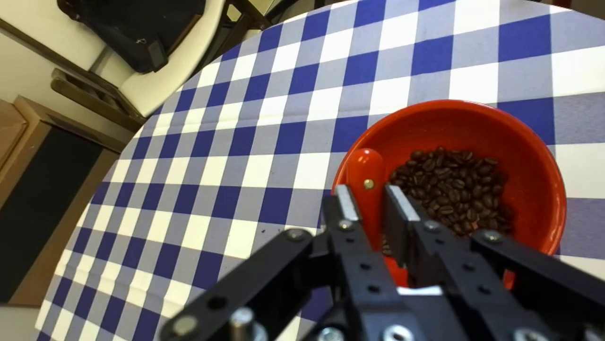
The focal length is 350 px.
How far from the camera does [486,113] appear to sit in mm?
263

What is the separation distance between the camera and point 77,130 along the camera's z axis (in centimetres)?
101.3

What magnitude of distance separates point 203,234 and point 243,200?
73mm

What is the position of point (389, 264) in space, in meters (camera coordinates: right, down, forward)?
(0.073, 0.079, 0.291)

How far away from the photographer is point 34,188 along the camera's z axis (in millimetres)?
944

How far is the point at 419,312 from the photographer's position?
0.087 metres

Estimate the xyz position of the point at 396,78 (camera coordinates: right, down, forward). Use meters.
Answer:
(0.103, -0.100, 0.378)

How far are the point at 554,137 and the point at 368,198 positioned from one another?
0.681 ft

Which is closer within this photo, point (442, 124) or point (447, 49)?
point (442, 124)

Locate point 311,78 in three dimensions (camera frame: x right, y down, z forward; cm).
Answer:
(1.2, -11.9, 45.0)

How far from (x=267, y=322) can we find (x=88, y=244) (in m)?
0.606

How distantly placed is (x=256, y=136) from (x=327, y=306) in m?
0.238

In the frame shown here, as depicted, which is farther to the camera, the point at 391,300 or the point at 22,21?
the point at 22,21

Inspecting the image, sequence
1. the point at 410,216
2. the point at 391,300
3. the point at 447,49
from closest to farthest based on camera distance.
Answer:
the point at 391,300 → the point at 410,216 → the point at 447,49

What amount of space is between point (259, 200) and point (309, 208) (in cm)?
7.4

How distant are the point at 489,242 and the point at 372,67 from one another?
0.318 m

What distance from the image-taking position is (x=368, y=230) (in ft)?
0.546

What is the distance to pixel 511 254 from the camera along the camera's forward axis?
0.112 m

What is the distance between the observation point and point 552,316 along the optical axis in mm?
103

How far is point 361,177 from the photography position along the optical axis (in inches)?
6.51

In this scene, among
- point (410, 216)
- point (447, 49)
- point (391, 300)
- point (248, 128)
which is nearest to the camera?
point (391, 300)

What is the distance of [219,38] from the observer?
1074 mm

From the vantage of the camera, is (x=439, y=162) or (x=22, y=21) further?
(x=22, y=21)
